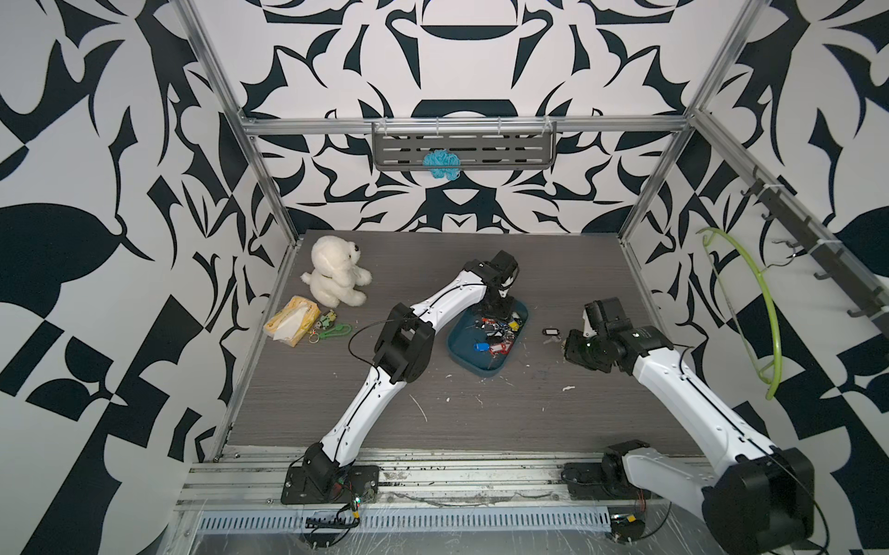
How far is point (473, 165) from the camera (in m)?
0.954
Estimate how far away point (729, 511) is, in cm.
41.5
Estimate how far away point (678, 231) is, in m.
1.006
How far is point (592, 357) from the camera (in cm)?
69.9
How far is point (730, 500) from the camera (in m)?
0.411
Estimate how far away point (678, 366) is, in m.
0.526
